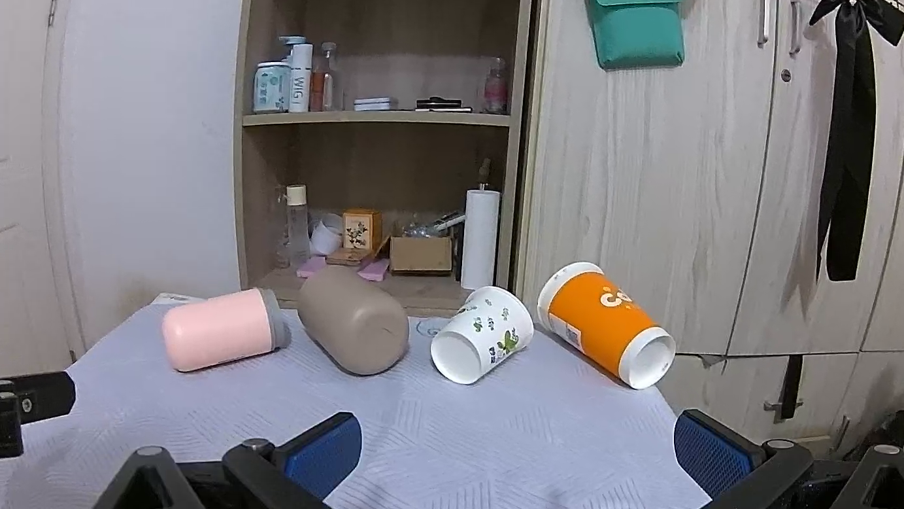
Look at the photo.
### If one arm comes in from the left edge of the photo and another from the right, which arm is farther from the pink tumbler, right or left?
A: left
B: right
B

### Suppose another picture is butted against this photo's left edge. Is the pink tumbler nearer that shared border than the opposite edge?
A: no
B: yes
B

